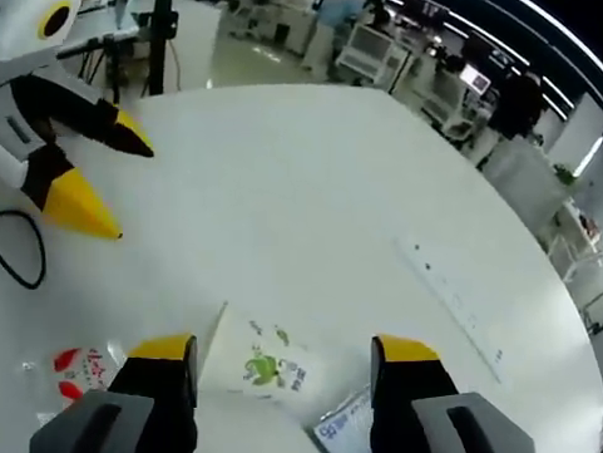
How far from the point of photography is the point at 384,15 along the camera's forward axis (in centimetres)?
222.4

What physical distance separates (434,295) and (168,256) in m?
0.328

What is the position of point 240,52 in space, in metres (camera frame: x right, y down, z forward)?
(-0.791, -2.380, 2.984)

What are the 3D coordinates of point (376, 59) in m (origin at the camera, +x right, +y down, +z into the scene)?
(0.812, -1.695, 2.262)

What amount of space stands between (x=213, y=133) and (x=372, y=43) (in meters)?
2.632

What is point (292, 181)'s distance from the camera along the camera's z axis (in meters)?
0.364

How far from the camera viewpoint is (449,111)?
2.118 metres

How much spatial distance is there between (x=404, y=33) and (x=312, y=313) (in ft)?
11.771

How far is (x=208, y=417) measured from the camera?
16.1cm

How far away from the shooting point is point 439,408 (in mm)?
52

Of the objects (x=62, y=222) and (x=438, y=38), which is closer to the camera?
(x=62, y=222)

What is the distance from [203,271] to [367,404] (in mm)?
202

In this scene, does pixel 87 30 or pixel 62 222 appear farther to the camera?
pixel 87 30

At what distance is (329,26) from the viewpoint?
2.601 m

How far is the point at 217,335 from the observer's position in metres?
0.149

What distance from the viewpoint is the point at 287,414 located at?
183 millimetres

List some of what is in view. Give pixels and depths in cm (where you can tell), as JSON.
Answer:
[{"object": "small red-and-white wrapper", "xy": [83, 367], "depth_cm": 10.7}, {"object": "black cable", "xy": [4, 264]}, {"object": "paper cup", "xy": [257, 364], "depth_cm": 15.1}, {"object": "white table", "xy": [276, 202], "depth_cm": 32.9}]

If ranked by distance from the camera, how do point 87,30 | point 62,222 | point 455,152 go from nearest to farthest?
point 62,222
point 87,30
point 455,152
